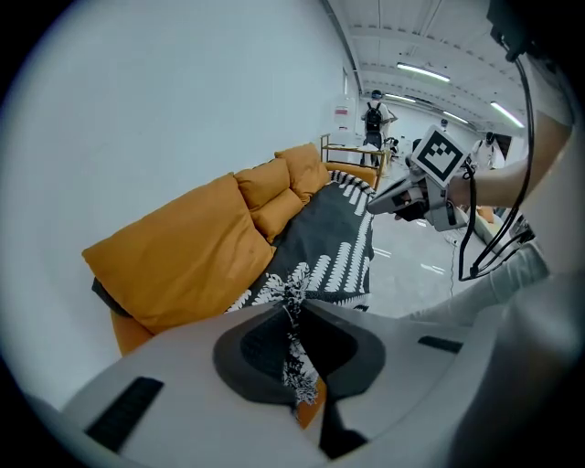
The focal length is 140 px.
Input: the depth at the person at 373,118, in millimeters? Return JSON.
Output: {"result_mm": 1901}
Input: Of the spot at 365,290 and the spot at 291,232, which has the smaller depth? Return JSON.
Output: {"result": "spot at 365,290"}
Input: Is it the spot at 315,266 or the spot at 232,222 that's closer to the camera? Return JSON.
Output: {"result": "spot at 232,222"}
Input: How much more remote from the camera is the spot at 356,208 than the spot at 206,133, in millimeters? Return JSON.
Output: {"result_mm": 436}
